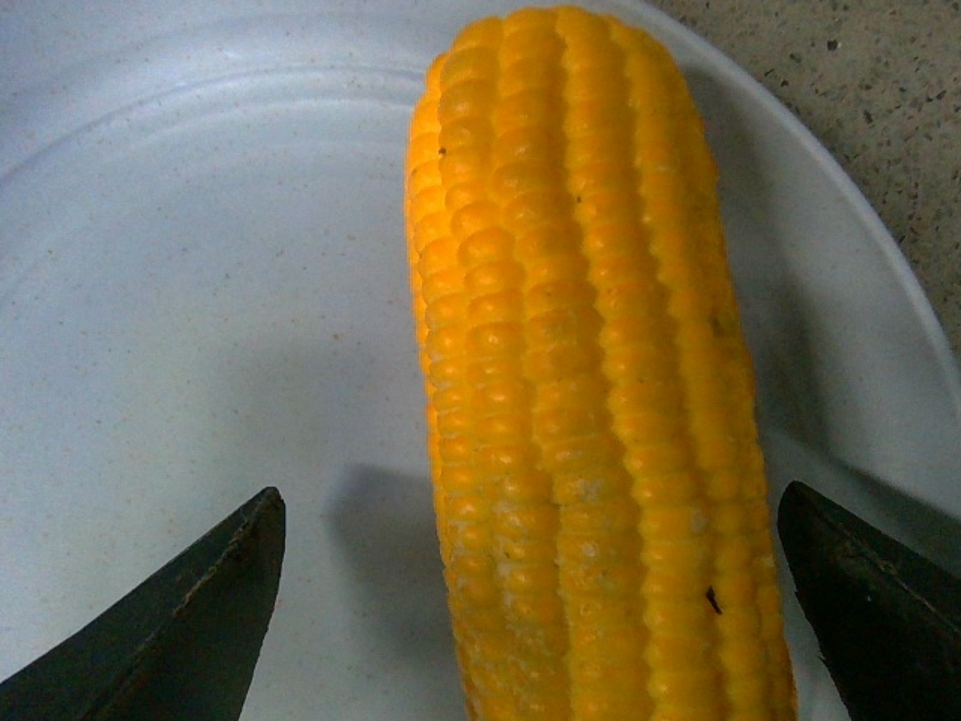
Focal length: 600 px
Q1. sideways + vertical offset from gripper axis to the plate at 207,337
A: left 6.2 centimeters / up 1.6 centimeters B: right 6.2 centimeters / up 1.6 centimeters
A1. A

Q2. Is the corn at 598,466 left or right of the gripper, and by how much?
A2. Right 0.6 centimeters.

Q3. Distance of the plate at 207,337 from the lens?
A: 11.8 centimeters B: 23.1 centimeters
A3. A

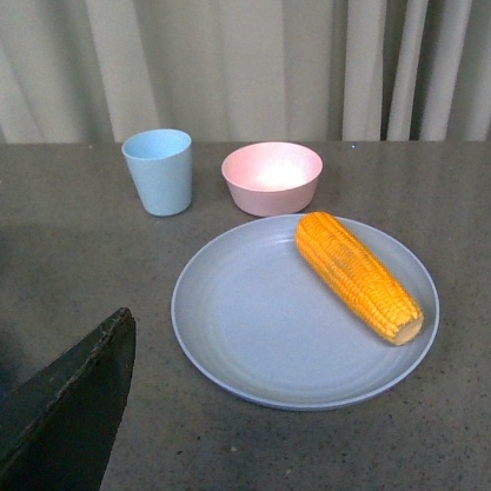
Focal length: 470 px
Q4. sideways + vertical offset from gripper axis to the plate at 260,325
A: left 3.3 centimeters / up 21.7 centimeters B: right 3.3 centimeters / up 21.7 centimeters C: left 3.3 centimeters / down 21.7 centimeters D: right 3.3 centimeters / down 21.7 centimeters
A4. C

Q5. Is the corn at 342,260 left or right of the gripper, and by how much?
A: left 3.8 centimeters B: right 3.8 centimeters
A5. B

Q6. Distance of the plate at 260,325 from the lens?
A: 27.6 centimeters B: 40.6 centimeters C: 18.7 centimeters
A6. B

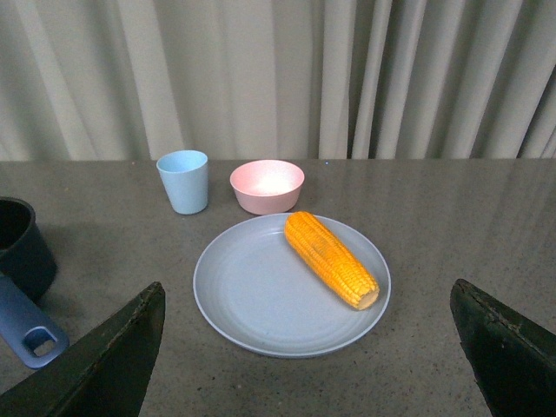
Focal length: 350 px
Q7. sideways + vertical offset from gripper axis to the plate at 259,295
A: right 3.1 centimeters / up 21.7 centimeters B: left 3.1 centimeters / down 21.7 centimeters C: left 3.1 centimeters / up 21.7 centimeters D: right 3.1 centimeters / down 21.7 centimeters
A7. B

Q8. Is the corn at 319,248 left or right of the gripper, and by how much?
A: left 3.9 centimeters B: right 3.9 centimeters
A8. B

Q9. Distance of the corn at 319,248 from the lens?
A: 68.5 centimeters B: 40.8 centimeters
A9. B

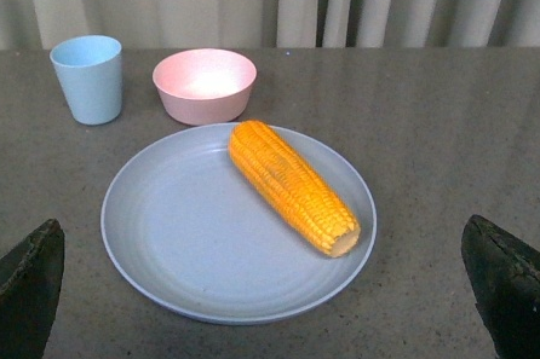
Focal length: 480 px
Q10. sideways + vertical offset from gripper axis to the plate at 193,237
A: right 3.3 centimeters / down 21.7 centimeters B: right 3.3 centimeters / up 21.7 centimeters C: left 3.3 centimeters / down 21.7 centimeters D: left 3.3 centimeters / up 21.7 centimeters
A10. C

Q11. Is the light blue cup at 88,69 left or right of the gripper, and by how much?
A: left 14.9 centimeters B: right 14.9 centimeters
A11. A

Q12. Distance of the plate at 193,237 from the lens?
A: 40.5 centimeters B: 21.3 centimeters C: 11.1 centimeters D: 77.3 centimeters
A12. A

